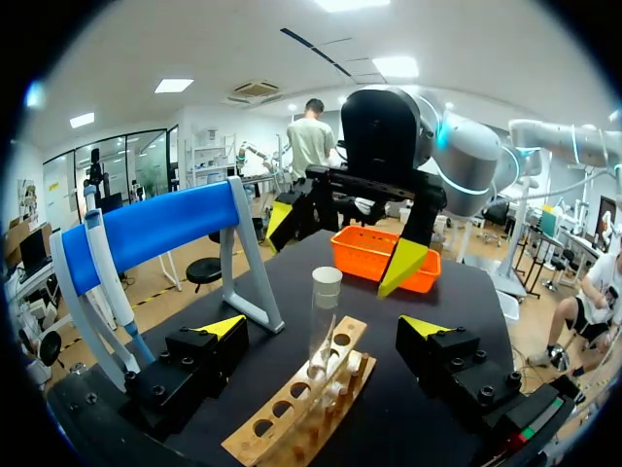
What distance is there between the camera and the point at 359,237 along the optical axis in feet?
2.120

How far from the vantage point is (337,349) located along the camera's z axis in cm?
22.9

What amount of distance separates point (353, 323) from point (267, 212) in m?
3.053

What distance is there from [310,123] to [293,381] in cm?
188.6

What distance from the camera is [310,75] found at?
2.687 metres

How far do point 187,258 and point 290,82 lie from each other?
3452 millimetres

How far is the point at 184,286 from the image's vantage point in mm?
1642

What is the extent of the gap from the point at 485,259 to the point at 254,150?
3.390m

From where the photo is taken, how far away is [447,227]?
330.7 cm

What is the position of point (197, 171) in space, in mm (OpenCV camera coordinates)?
(-2576, -1497, 3609)

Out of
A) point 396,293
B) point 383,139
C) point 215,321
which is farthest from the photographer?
point 396,293

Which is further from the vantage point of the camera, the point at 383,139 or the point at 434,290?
the point at 434,290

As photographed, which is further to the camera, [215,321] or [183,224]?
[215,321]

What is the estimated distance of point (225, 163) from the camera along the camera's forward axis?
4.262 meters

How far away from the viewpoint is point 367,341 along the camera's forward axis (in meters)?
0.338

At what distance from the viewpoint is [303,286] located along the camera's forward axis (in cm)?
49.4

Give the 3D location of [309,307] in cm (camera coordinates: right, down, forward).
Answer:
(-2.3, 13.9, 42.5)

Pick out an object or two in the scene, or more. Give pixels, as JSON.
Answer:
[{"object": "test tube", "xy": [323, 309]}]
